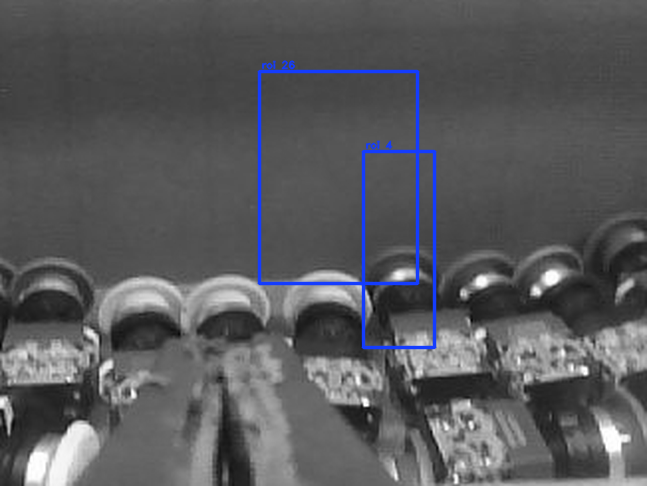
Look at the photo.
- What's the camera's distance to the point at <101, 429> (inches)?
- 15.1 inches
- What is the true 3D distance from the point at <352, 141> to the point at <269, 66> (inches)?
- 2.1 inches
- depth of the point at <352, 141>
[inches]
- 17.6 inches
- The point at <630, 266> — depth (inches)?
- 18.3 inches
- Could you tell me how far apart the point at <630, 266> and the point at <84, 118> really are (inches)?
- 10.1 inches
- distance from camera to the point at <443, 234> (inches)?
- 18.9 inches
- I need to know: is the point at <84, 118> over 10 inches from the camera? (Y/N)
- Y
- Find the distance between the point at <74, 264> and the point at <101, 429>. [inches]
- 3.9 inches
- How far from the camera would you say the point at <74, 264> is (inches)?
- 17.9 inches
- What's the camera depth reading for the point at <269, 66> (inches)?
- 16.7 inches
